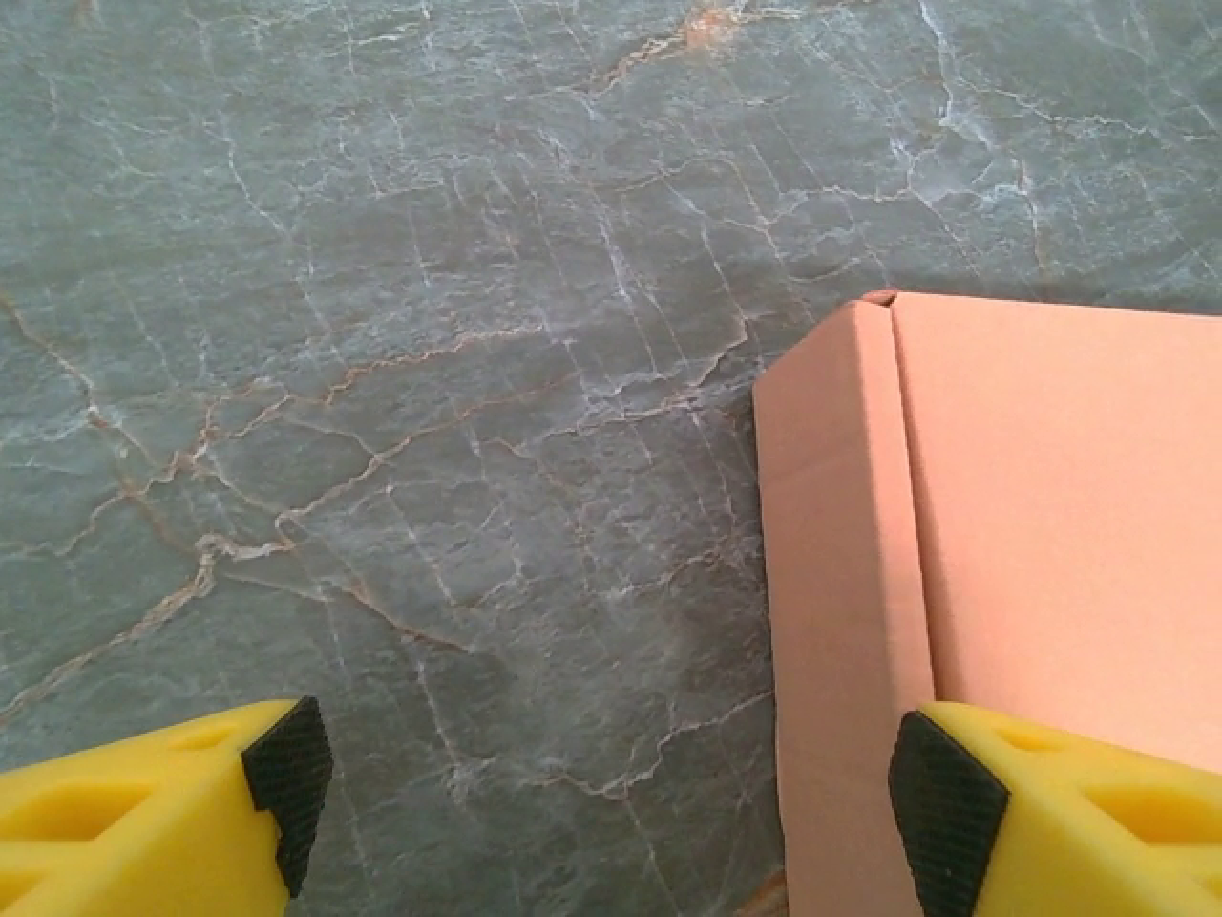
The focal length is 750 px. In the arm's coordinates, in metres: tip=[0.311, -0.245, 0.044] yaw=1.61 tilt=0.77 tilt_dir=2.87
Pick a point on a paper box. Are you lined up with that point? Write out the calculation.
Paper box: at (990, 476)
Where the gripper would land, going straight down: (557, 722)
Gap right in the picture ≈ 0.054 m
Gap up in the picture ≈ 0.035 m
Picture right, in the arm's axes = (cos(yaw), sin(yaw)) = (cos(1.61), sin(1.61)) = (-0.039, 0.999)
Picture up, in the arm's axes = (-sin(yaw), cos(yaw)) = (-0.999, -0.039)
Move = gap right × picture right + gap up × picture up = 0.054 × (-0.039, 0.999) + 0.035 × (-0.999, -0.039) = (-0.037, 0.053) m
Goal = tip + move = (0.311, -0.245) + (-0.037, 0.053) = (0.274, -0.192) m
Distance to move = √((-0.037)² + 0.053²) = 0.065 m
Lined up (within 0.02 m)? 0.065 ≥ 0.02, so no
